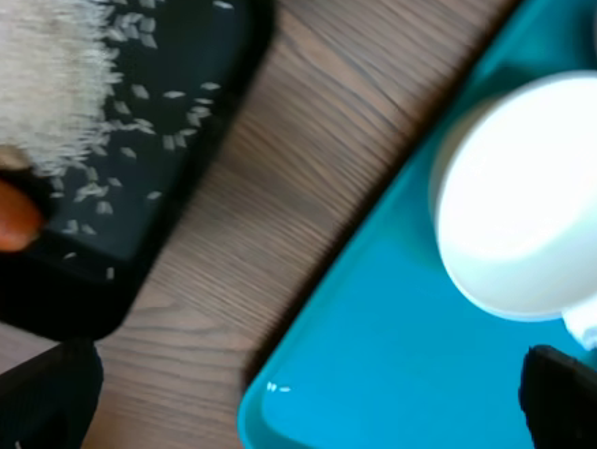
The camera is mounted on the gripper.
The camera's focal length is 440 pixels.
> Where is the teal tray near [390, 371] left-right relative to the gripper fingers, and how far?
Right: 0.05 m.
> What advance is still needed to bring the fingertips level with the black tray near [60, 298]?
0.11 m.
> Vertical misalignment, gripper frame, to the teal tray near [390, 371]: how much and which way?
Down: 0.15 m.
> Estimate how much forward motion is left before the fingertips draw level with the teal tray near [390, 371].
0.14 m.
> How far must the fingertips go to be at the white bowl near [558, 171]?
0.21 m.
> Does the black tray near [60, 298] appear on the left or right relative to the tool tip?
Left.
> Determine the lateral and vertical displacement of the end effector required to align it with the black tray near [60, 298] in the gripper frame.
Left: 0.13 m / down: 0.07 m.
